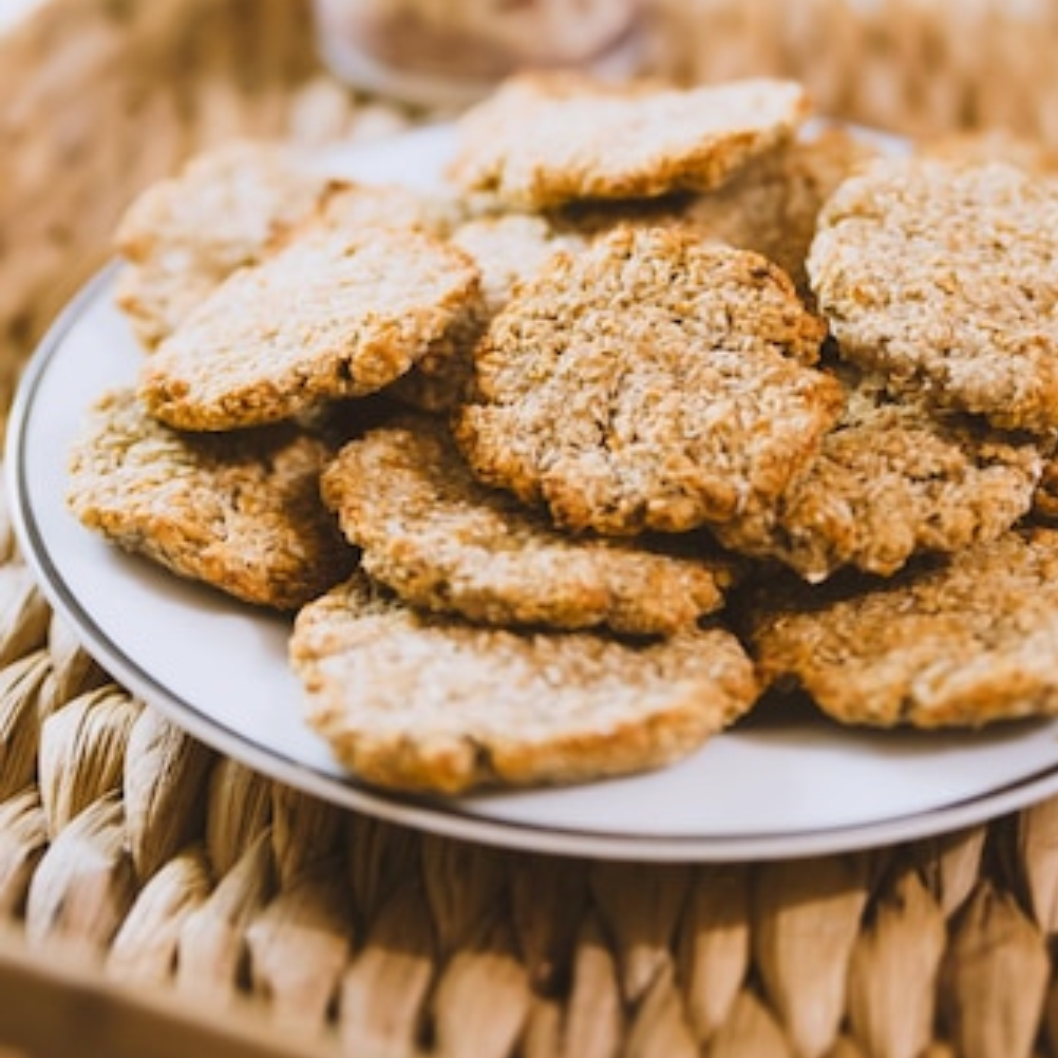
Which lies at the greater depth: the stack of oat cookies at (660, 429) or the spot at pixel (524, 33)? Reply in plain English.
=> Seen from the camera, of the stack of oat cookies at (660, 429) and the spot at pixel (524, 33) the further one is the spot at pixel (524, 33).
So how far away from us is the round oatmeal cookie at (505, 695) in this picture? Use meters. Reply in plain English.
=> In camera coordinates, the round oatmeal cookie at (505, 695) has a depth of 0.410 meters.
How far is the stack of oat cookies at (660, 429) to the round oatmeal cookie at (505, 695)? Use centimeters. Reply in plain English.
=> The Euclidean distance from the stack of oat cookies at (660, 429) to the round oatmeal cookie at (505, 695) measures 4.8 centimeters.
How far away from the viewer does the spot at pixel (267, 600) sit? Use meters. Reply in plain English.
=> The spot at pixel (267, 600) lies at roughly 0.434 meters from the camera.
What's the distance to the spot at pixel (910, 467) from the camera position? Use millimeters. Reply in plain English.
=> The spot at pixel (910, 467) sits 435 millimeters from the camera.
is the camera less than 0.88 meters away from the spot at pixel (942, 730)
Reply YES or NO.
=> YES.
